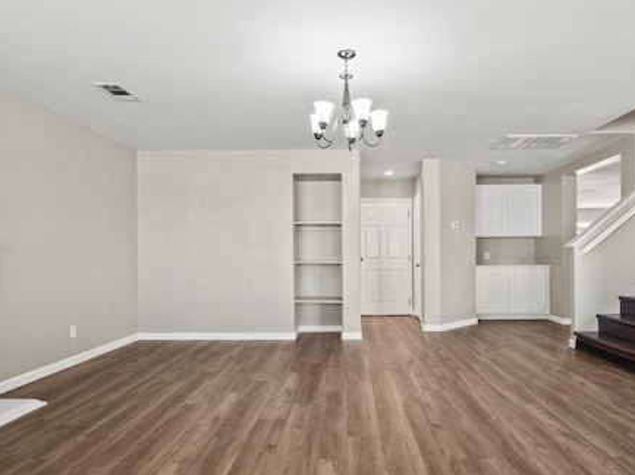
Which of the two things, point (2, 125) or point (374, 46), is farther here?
point (2, 125)

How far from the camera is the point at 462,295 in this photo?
6546mm

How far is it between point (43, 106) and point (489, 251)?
22.7 feet

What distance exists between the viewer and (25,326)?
4.01 m

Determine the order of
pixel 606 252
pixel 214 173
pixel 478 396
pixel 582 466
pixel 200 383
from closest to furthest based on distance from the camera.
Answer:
1. pixel 582 466
2. pixel 478 396
3. pixel 200 383
4. pixel 606 252
5. pixel 214 173

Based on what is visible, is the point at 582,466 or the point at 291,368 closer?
the point at 582,466

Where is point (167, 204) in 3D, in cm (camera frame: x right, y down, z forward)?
(-205, -43, 610)

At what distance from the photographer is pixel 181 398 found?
345 centimetres

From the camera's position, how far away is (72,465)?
2352 mm

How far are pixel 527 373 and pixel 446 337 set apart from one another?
72.2 inches

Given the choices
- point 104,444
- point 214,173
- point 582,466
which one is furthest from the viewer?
point 214,173

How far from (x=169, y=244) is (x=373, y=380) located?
11.8ft

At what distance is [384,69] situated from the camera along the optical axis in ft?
11.1

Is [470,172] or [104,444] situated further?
[470,172]

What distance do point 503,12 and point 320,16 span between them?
1.10m

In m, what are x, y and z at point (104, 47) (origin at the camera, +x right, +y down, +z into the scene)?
(-1.46, -1.30, 3.17)

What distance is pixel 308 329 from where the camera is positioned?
6489mm

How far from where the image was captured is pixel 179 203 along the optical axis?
608 centimetres

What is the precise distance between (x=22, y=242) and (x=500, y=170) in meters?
6.76

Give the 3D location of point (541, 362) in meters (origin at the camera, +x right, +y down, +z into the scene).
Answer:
(2.37, 1.33, 4.22)

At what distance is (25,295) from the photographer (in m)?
4.03

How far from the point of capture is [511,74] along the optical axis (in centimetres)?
341

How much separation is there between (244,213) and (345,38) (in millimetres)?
3451
